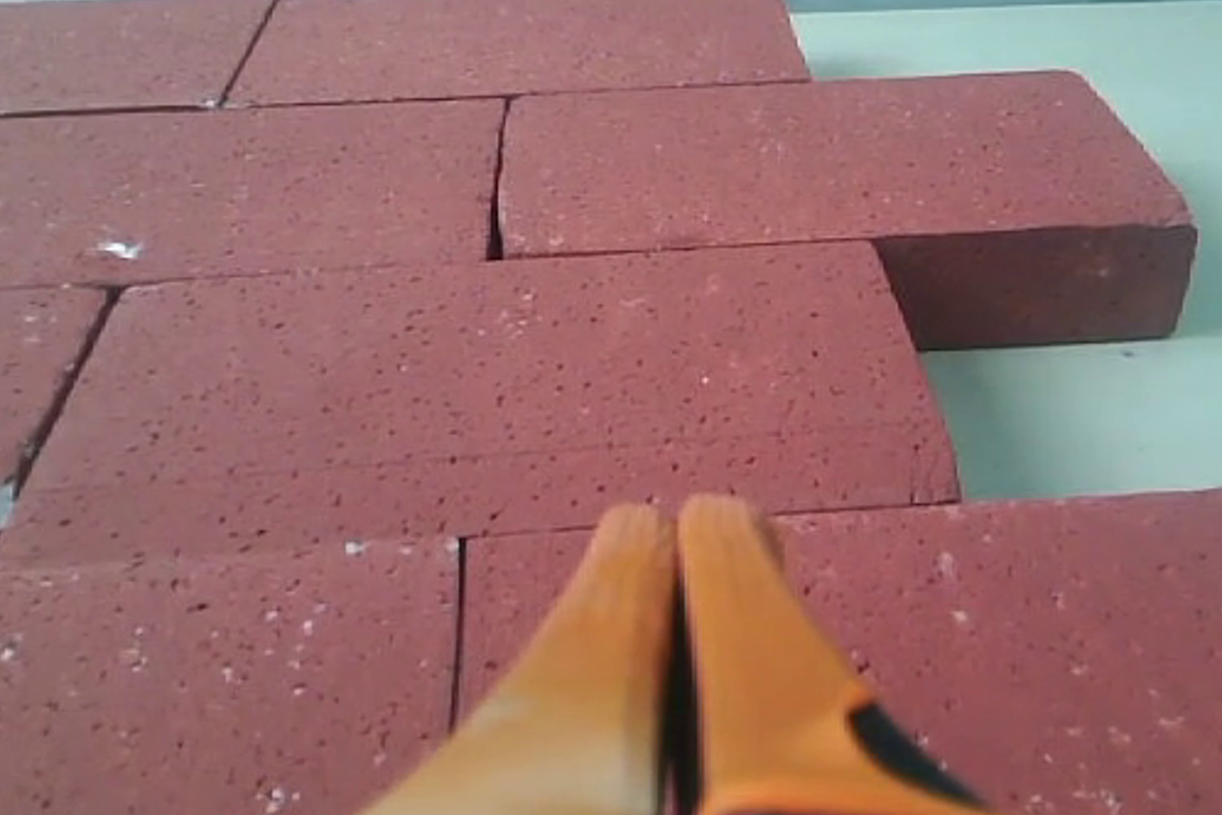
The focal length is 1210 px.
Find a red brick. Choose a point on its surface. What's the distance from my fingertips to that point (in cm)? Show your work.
Where the fingertips would meet: pixel (684, 592), depth ≈ 12.0 cm
Red brick: pixel (393, 45), depth ≈ 52.5 cm
Forward = object depth − fingertip depth = 52.5 − 12.0 = 40.5 cm
Right of the fingertips ≈ -12.8 cm
Down from the fingertips ≈ -13.0 cm
Total distance = √(forward² + right² + down²) = √(40.5² + (-12.8)² + (-13.0)²) = 44.4 cm
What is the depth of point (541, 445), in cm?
31.8
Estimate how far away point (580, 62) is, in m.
0.509
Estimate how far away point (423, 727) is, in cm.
24.8
